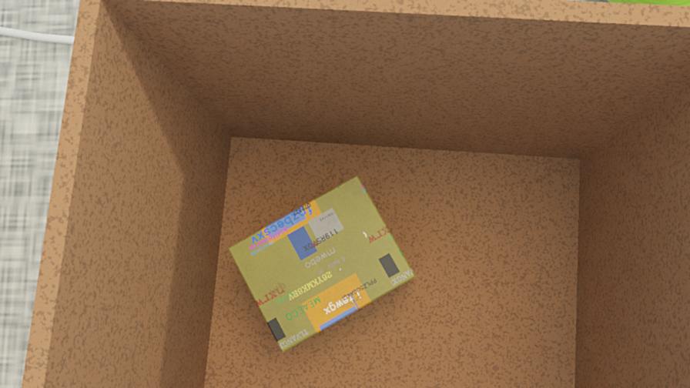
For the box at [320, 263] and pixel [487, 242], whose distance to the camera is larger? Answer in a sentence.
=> Looking at the box at [320, 263] and pixel [487, 242], the one further back is pixel [487, 242].
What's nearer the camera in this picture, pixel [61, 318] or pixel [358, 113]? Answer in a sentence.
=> Measured from the camera, the closer of pixel [61, 318] and pixel [358, 113] is pixel [61, 318].
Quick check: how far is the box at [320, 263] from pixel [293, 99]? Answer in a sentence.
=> The distance separating the box at [320, 263] and pixel [293, 99] is roughly 9.5 centimetres.
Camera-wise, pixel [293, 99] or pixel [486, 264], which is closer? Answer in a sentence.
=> In this photo, of pixel [293, 99] and pixel [486, 264], the one closer to the camera is pixel [293, 99].
